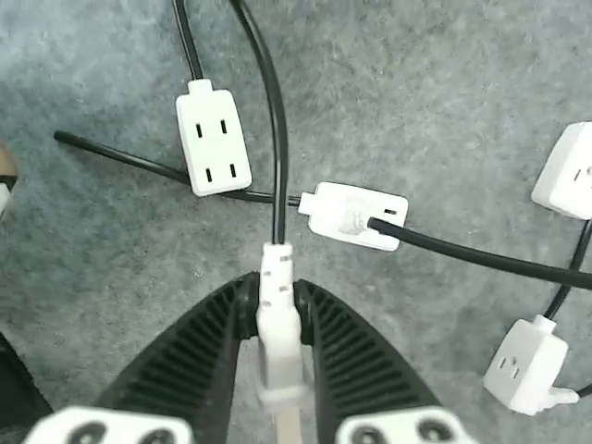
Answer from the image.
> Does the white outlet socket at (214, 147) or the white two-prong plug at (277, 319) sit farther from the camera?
The white outlet socket.
